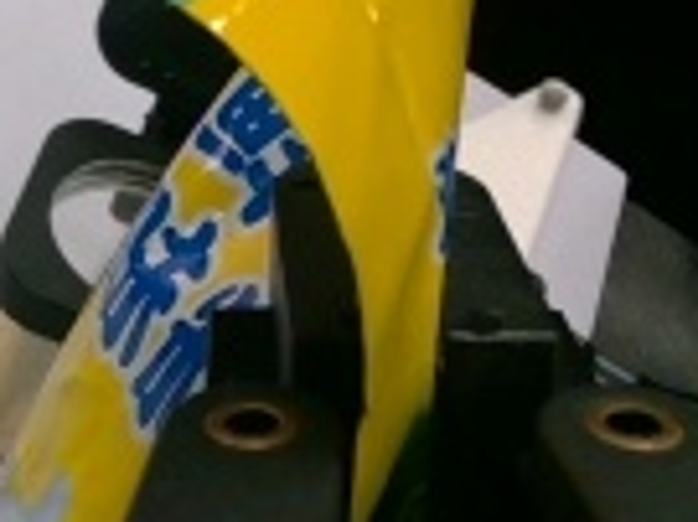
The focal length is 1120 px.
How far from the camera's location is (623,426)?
80 mm

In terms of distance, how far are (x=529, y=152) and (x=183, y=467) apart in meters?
0.508

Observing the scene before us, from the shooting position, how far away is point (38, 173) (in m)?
0.302

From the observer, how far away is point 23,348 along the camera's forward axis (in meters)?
0.295

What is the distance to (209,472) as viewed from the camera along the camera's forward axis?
0.071m

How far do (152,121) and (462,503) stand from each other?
266 millimetres

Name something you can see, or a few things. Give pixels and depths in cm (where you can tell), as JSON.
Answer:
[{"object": "jar", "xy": [38, 307], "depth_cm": 27.8}, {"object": "pouch", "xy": [328, 49]}]

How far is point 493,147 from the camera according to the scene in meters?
0.553

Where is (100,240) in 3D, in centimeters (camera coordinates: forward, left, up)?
(30.3, 6.9, 0.6)

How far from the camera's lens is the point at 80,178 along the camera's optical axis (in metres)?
0.311

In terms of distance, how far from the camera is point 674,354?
5.377 ft

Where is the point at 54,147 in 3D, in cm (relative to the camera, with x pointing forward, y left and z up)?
(30.9, 8.3, 3.2)

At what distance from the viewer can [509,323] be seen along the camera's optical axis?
8.4 cm
